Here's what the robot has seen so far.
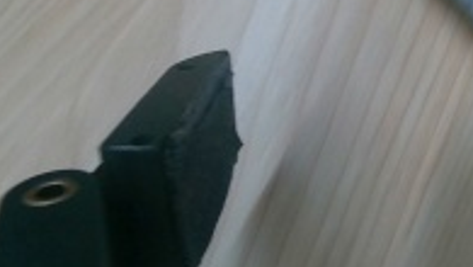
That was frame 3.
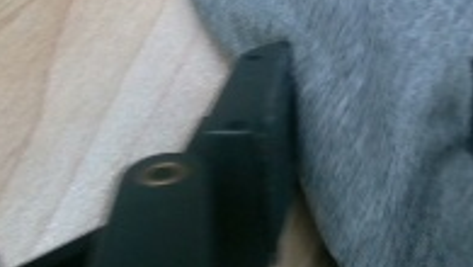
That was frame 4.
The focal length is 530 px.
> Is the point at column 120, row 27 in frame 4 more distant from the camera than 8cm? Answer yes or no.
yes
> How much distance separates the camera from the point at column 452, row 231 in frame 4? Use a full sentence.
The range from the camera to the point at column 452, row 231 in frame 4 is 8.8cm.
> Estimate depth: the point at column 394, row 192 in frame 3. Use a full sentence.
Seen from the camera, the point at column 394, row 192 in frame 3 lies at a depth of 11.3cm.
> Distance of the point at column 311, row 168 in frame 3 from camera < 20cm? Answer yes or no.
yes
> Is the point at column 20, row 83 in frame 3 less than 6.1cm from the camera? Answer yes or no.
no
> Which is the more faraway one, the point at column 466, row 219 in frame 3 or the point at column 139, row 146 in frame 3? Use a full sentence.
Comparing the point at column 139, row 146 in frame 3 and the point at column 466, row 219 in frame 3, the more distant object is the point at column 466, row 219 in frame 3.
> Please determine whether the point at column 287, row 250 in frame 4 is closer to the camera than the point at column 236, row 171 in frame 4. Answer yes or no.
no
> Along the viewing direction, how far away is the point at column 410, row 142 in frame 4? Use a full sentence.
The point at column 410, row 142 in frame 4 is at a depth of 9.3cm.
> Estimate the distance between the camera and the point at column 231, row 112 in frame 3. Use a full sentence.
The point at column 231, row 112 in frame 3 sits 10.1cm from the camera.
